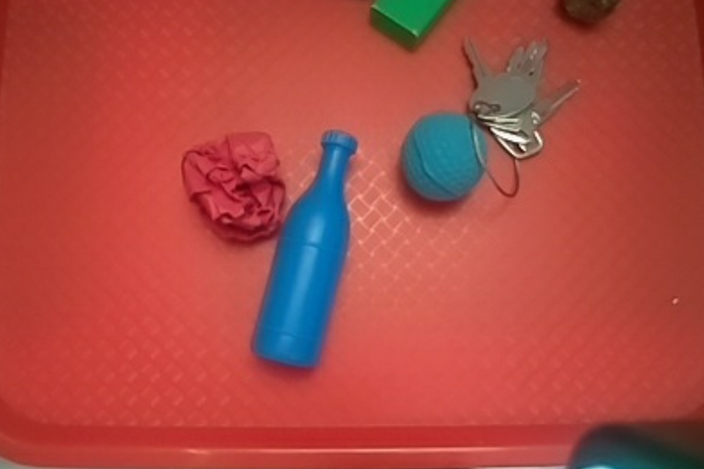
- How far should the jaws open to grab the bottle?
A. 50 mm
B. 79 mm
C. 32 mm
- C
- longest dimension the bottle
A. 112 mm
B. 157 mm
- A
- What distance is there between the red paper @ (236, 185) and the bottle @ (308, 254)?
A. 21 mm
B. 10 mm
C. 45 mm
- C
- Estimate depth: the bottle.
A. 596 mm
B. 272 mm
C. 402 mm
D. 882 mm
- B
